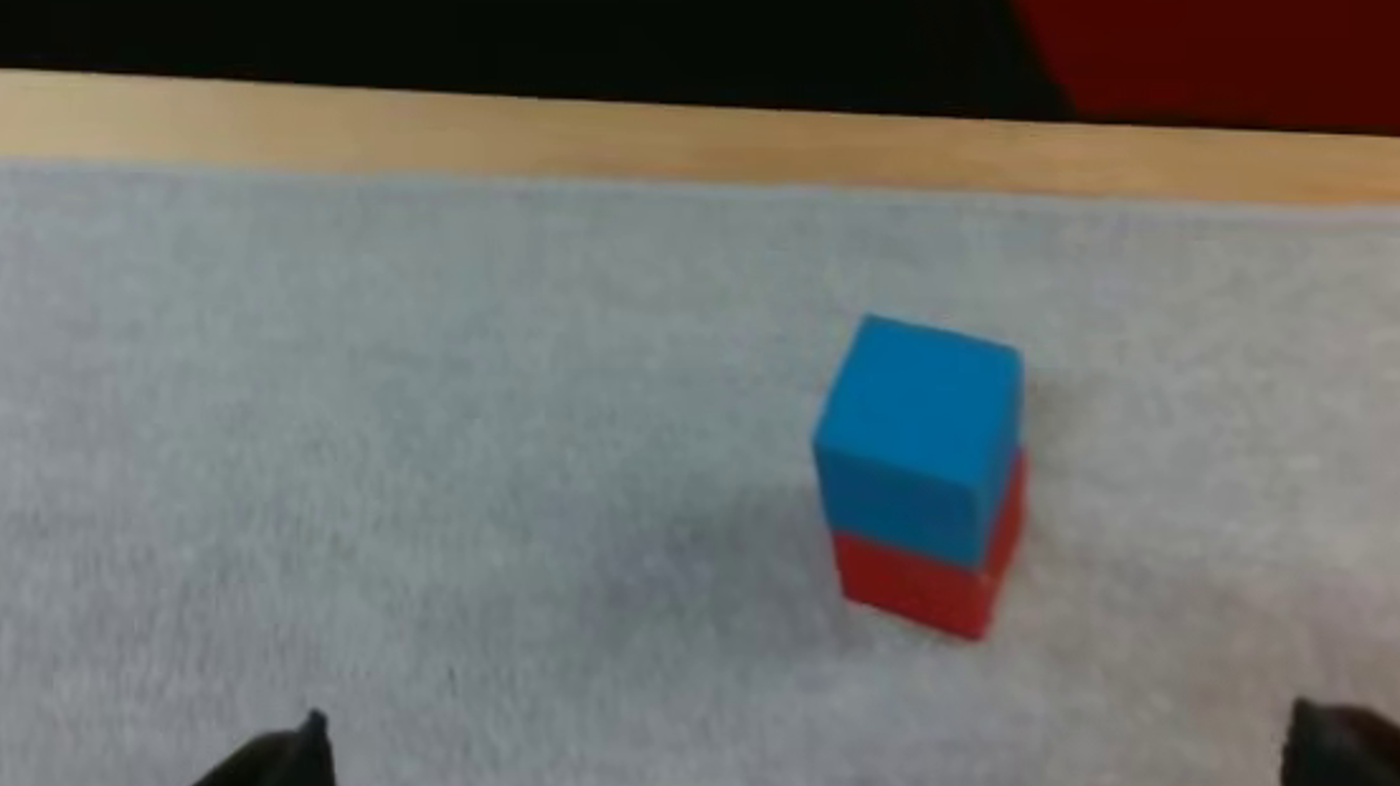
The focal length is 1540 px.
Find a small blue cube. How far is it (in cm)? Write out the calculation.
Pixel: (916, 437)
Opposite edges: (886, 542), (948, 333)
Apparent size = √((948 - 886)² + (542 - 333)²) = 218 px
Physical size ≈ 5.3 cm
Distance from the camera = focal length · physical size / apparent size = 1540 · 5.3 / 218 = 37.4 cm
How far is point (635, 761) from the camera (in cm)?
39.8
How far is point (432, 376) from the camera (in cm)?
48.0
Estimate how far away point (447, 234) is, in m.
0.512
